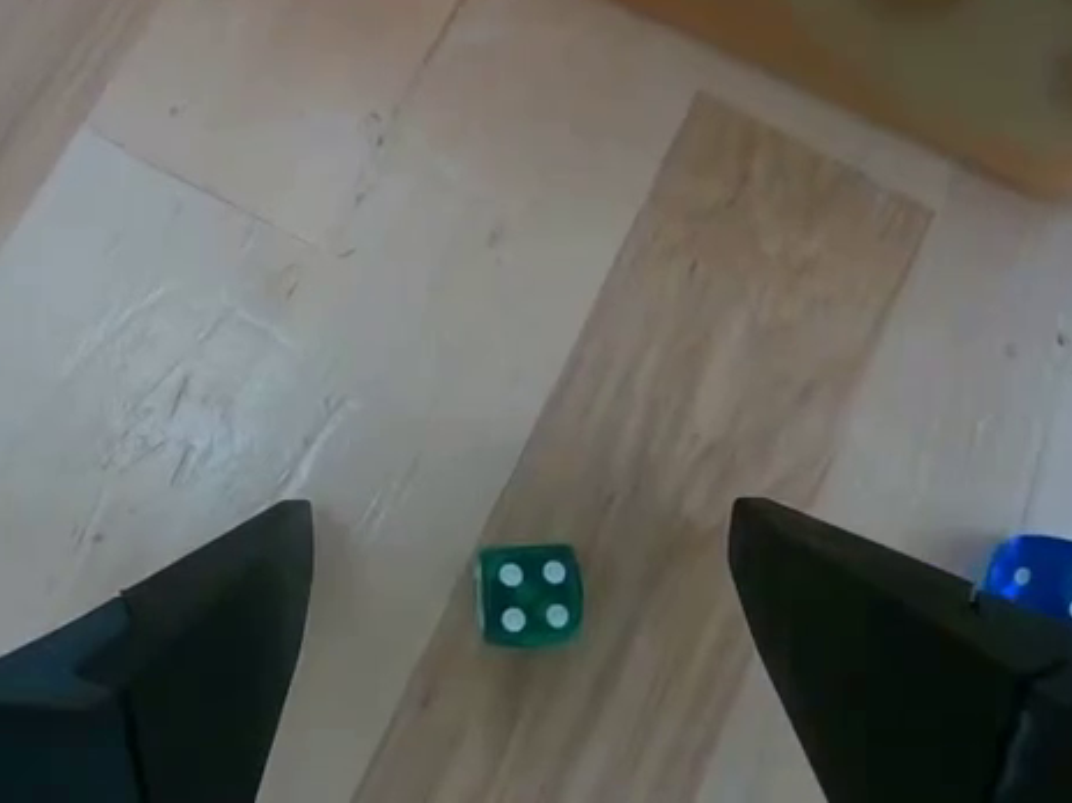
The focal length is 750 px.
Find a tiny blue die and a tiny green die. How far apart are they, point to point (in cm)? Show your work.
Tiny blue die: at (1066, 588), depth ≈ 10.7 cm
Tiny green die: at (526, 595), depth ≈ 10.2 cm
Difference in the image plane ≈ 7.9 cm
Depth difference = 10.7 − 10.2 = 0.5 cm
Straight-line distance = √(difference in the image plane² + depth difference²) = √(7.9² + 0.5²) = 7.9 cm
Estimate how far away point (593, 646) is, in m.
0.114
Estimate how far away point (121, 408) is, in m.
0.115
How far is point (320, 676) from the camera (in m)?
0.111
